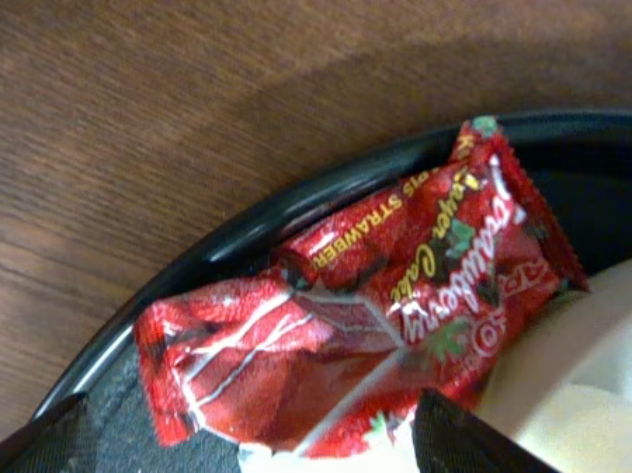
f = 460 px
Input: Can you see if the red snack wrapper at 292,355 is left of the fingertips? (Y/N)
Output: N
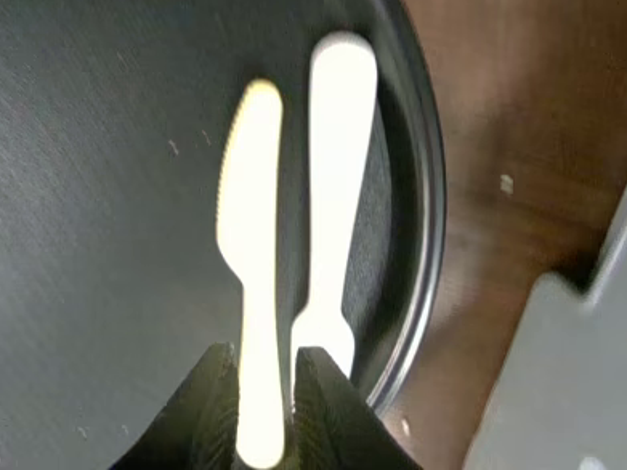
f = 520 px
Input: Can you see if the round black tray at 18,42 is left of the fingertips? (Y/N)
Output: Y
